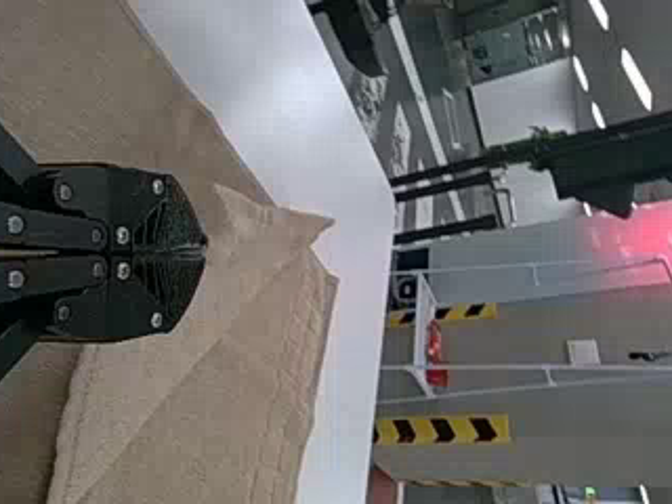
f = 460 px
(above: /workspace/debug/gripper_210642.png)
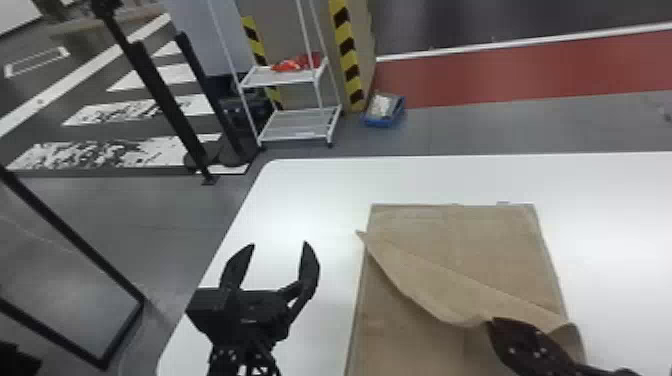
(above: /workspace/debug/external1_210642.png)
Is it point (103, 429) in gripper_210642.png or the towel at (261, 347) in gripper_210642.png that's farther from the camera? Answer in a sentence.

Between point (103, 429) in gripper_210642.png and the towel at (261, 347) in gripper_210642.png, the greater distance from the camera belongs to the towel at (261, 347) in gripper_210642.png.

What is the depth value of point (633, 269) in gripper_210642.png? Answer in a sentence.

Seen from the camera, point (633, 269) in gripper_210642.png lies at a depth of 2.17 m.

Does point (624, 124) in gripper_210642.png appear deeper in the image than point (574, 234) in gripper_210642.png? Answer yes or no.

no

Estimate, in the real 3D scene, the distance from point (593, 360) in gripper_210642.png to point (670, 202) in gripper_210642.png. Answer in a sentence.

The real-world distance between point (593, 360) in gripper_210642.png and point (670, 202) in gripper_210642.png is approximately 1.07 m.

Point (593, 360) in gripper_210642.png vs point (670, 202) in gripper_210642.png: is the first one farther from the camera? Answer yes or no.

no

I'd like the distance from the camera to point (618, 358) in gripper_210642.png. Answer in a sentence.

The distance from the camera to point (618, 358) in gripper_210642.png is 1.97 m.

